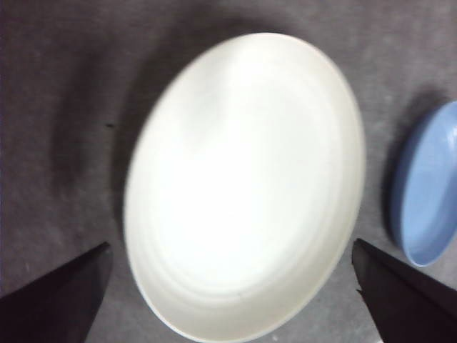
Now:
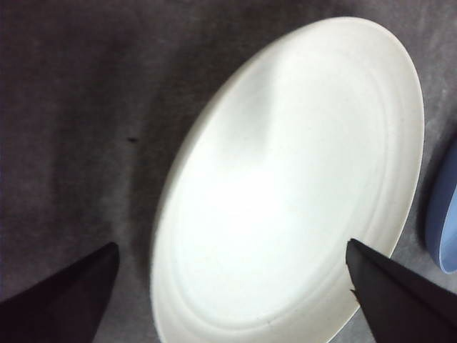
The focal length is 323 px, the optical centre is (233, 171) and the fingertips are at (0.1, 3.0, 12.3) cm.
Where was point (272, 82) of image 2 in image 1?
[221, 84]
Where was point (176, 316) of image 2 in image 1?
[154, 276]
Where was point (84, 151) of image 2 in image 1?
[74, 133]
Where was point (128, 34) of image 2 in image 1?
[102, 49]
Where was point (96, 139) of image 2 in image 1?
[83, 124]
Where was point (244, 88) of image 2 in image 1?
[196, 88]
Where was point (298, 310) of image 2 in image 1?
[268, 286]
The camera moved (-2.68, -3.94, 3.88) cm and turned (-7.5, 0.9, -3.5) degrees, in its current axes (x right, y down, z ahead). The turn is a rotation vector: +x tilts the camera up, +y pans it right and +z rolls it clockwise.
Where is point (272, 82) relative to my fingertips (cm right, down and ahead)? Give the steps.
Same point in image 1: (221, 84)
Lens distortion: small
Without the rotation = (221, 84) rotated by (7.5, -0.9, 3.5) degrees = (222, 36)
Disparity in x = 222 − 272 = -50 px
Pixels from centre = 222 − 233 = -11 px
Depth = (focal length × move right − pixels from centre × move ahead) ÷ disparity = (323 × (-2.68) − (-11) × 3.88) ÷ (-50) = (-865.64 − (-42.68)) ÷ (-50) = -822.96 ÷ (-50) = 16.5 cm
Right of the camera = (x − centre x) × depth ÷ focal length = (272 − 233) × 16.5 ÷ 323 = 2.0 cm
Down from the camera = (y − centre y) × depth ÷ focal length = (82 − 171) × 16.5 ÷ 323 = -4.5 cm
From the fingertips = (right, down, depth) − fingertips = (2.0, -4.5, 16.5) − (0.1, 3.0, 12.3) = (1.9, -7.5, 4.2) cm
Between the fingers? no
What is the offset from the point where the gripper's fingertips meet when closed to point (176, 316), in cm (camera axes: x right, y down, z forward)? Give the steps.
Same point in image 1: (154, 276)
Lens distortion: small
Without the rotation = (154, 276) rotated by (7.5, -0.9, 3.5) degrees = (146, 226)
Disparity in y = 226 − 316 = -90 px
Pixels from centre = 226 − 171 = 55 px
Depth = (focal length × move down − pixels from centre × move ahead) ÷ disparity = (323 × (-3.94) − 55 × 3.88) ÷ (-90) = (-1272.62 − 213.4) ÷ (-90) = -1486.02 ÷ (-90) = 16.5 cm
Right of the camera = (x − centre x) × depth ÷ focal length = (176 − 233) × 16.5 ÷ 323 = -2.9 cm
Down from the camera = (y − centre y) × depth ÷ focal length = (316 − 171) × 16.5 ÷ 323 = 7.4 cm
From the fingertips = (right, down, depth) − fingertips = (-2.9, 7.4, 16.5) − (0.1, 3.0, 12.3) = (-3.0, 4.4, 4.2) cm
Between the fingers? no
